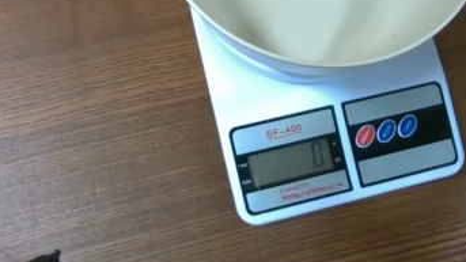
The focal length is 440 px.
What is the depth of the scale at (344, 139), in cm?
28.7
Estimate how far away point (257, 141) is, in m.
0.274
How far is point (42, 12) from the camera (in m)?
0.299
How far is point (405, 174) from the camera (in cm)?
28.2
